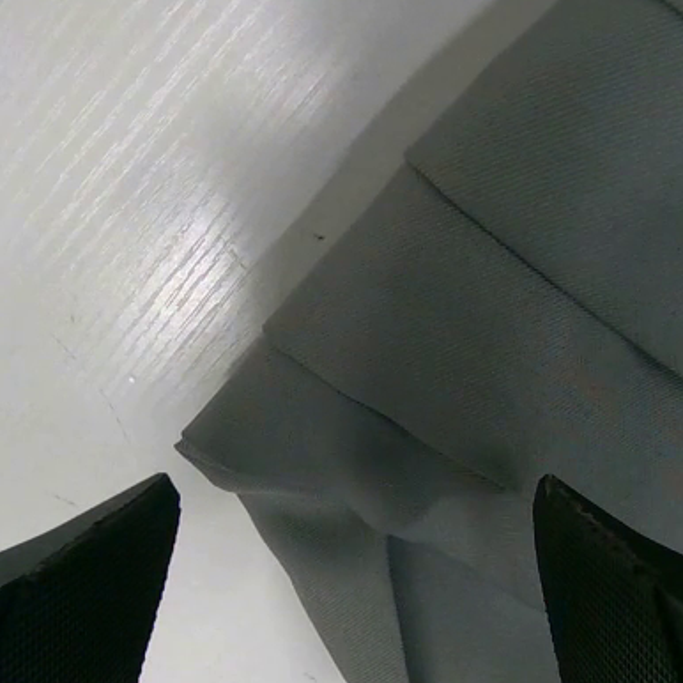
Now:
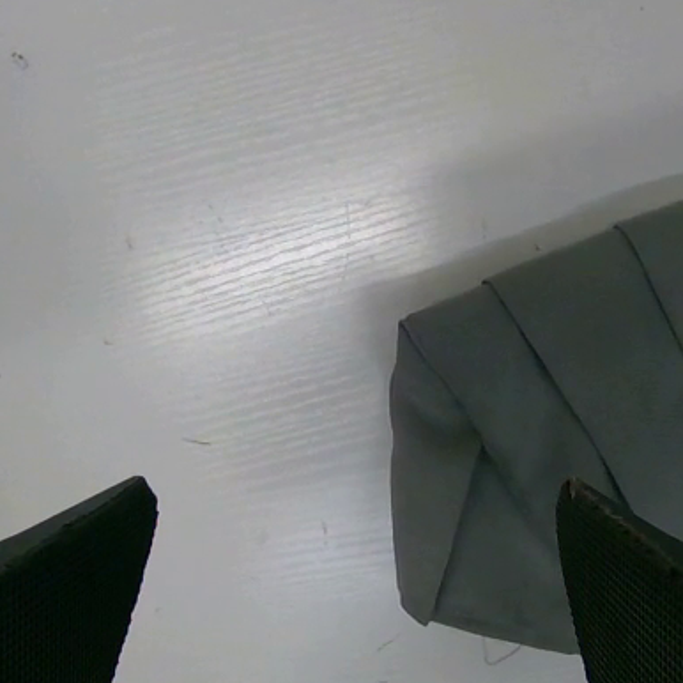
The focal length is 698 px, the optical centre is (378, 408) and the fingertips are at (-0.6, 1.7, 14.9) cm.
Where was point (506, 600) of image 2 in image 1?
out of view
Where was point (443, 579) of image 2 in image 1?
out of view
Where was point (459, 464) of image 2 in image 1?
[372, 567]
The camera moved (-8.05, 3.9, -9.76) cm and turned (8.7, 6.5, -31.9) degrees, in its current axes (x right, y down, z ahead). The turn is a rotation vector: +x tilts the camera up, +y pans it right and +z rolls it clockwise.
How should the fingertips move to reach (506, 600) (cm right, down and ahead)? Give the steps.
Same point in image 1: out of view, so can't triangulate
Depth by eye ≈ 28.1 cm
Right of the camera = (x − centre x) × depth ÷ focal length = (506 − 378) × 28.1 ÷ 698 = 5.2 cm
Down from the camera = (y − centre y) × depth ÷ focal length = (600 − 408) × 28.1 ÷ 698 = 7.7 cm
Offset = (right, down, depth) − fingertips = (5.2, 7.7, 28.1) − (-0.6, 1.7, 14.9) = (5.8, 6.0, 13.2) cm
Would the fingertips close on that exact spot? no
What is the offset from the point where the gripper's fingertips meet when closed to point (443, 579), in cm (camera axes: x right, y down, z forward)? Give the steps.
Same point in image 1: out of view, so can't triangulate
Depth by eye ≈ 27.7 cm
Right of the camera = (x − centre x) × depth ÷ focal length = (443 − 378) × 27.7 ÷ 698 = 2.6 cm
Down from the camera = (y − centre y) × depth ÷ focal length = (579 − 408) × 27.7 ÷ 698 = 6.8 cm
Offset = (right, down, depth) − fingertips = (2.6, 6.8, 27.7) − (-0.6, 1.7, 14.9) = (3.2, 5.1, 12.8) cm
Would the fingertips close on that exact spot? no
